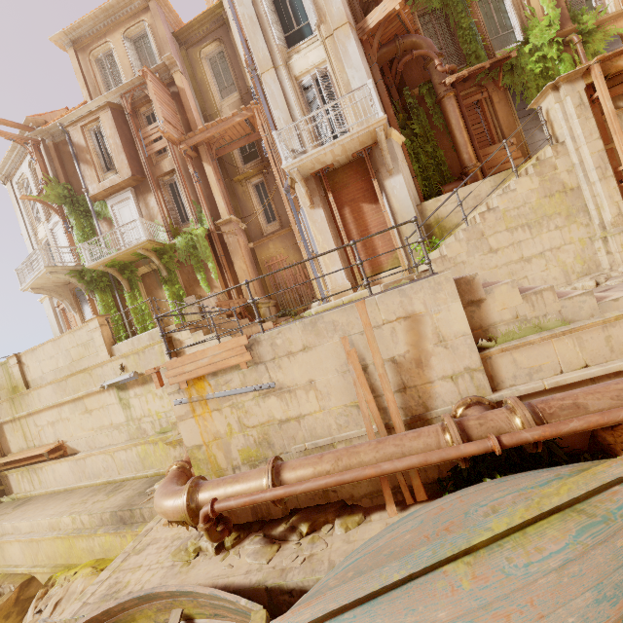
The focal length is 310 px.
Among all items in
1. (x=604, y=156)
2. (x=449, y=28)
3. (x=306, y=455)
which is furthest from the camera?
(x=449, y=28)

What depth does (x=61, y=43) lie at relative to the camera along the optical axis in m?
16.5

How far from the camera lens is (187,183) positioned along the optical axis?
16047 millimetres

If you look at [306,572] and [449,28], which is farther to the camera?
[449,28]

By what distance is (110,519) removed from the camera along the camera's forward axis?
28.4 feet

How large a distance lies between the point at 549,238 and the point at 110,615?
1105 cm

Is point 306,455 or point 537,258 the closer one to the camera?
point 306,455

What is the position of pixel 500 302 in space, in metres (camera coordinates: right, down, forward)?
(2.98, -0.15, 4.90)

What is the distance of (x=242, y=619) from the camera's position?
3928 millimetres

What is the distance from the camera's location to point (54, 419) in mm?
12234

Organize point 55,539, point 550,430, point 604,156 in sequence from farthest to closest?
point 55,539, point 604,156, point 550,430

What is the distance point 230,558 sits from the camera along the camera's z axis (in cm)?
517

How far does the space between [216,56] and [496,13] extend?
1385 centimetres

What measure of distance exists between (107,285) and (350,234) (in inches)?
546

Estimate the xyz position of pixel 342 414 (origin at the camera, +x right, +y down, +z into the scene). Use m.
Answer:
(0.52, 1.73, 5.26)

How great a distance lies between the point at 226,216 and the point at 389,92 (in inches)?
352

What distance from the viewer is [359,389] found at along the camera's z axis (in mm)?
5066

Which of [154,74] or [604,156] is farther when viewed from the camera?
[154,74]

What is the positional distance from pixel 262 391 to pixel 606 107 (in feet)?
30.3

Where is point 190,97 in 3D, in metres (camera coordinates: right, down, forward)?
(-6.16, -10.86, 15.83)

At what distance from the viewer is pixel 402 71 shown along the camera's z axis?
12.0m

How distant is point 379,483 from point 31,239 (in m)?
25.0

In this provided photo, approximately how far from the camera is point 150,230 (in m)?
16.6
